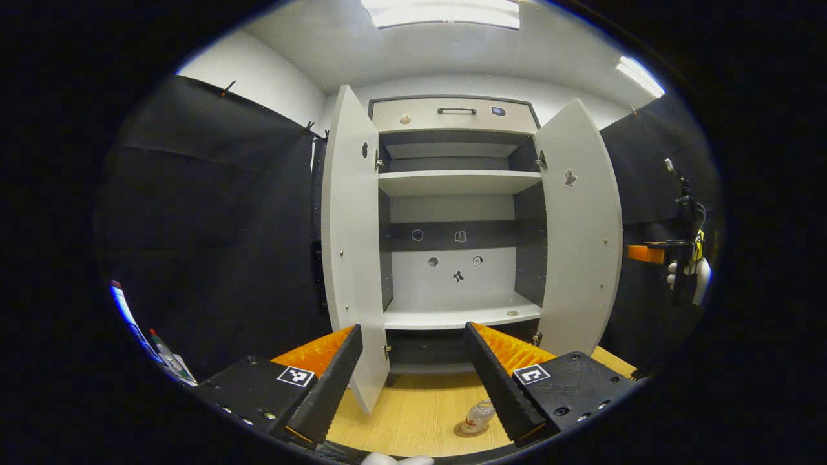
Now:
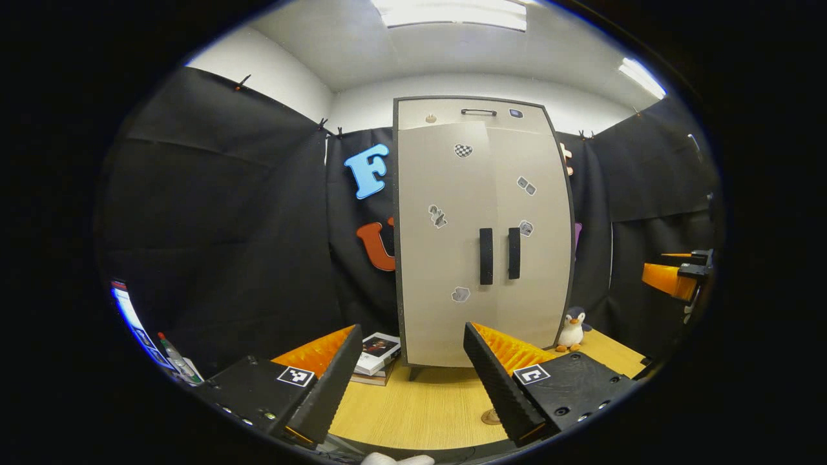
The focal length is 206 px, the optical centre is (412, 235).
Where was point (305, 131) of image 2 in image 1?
[292, 135]
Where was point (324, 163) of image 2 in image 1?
[310, 166]
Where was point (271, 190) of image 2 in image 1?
[256, 194]
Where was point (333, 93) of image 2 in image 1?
[326, 95]
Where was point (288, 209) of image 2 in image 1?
[273, 213]
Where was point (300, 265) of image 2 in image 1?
[284, 268]
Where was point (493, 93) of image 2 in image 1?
[483, 92]
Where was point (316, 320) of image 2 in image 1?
[301, 322]
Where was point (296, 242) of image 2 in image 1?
[281, 245]
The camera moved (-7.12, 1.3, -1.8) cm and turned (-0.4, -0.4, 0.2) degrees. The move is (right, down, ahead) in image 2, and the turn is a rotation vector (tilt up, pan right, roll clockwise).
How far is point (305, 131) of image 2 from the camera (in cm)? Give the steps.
Same point in image 1: (292, 135)
Lens distortion: too large to triangulate
Depth ~ 85.5 cm
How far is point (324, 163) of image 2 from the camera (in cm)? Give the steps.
Same point in image 1: (310, 166)
Lens distortion: too large to triangulate
Depth ~ 104.8 cm
